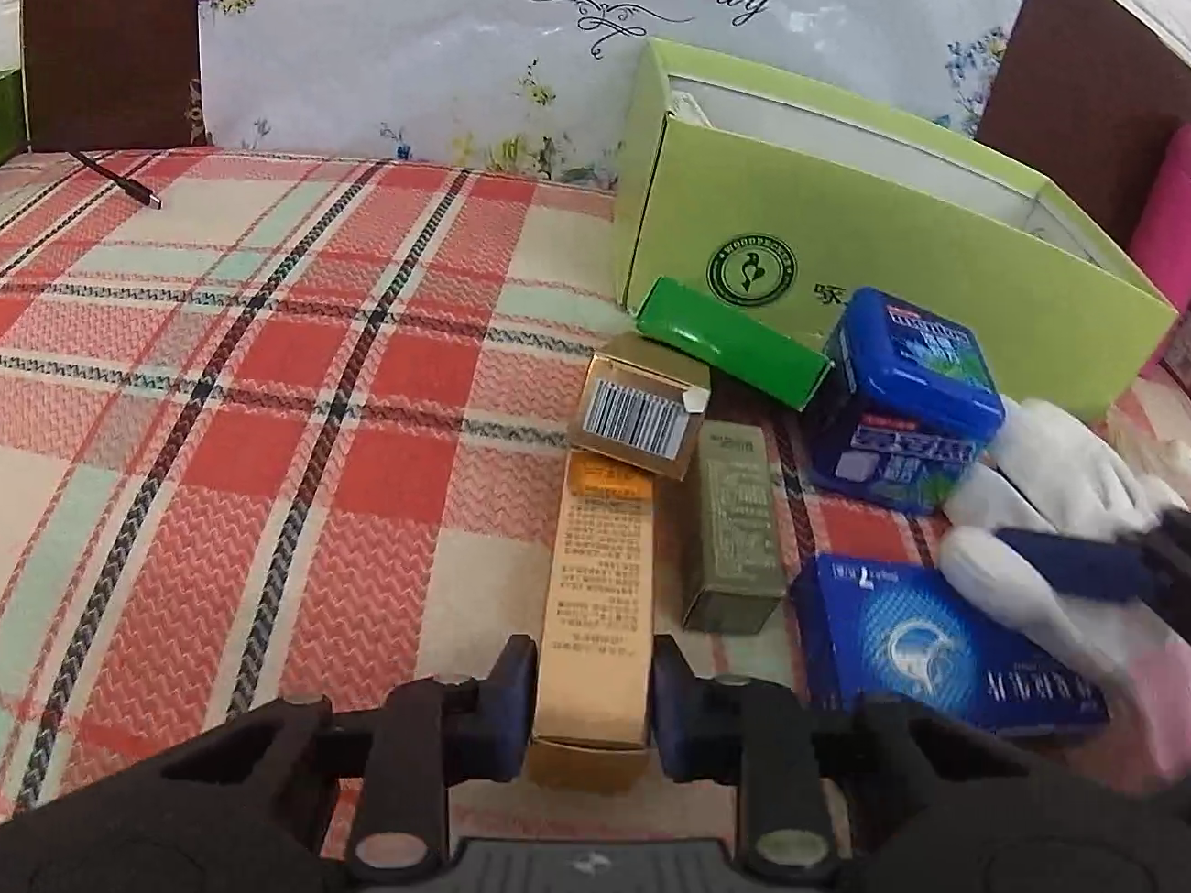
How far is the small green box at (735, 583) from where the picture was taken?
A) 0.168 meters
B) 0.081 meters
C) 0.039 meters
A
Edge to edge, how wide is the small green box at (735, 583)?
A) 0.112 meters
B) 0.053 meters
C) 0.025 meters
C
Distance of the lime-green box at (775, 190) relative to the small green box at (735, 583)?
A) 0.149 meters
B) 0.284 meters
A
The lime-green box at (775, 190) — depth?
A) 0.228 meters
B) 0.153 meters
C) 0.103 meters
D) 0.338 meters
A
